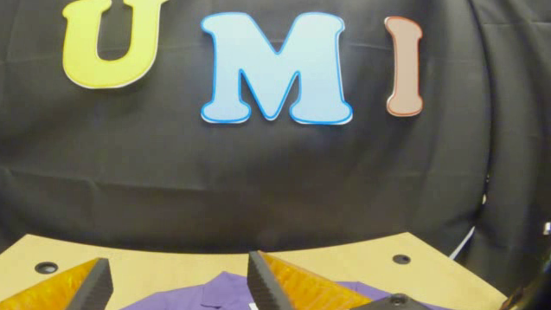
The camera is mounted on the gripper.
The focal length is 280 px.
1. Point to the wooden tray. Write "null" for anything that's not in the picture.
null
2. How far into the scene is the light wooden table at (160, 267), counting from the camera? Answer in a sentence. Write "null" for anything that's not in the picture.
Its depth is about 57.1 centimeters.
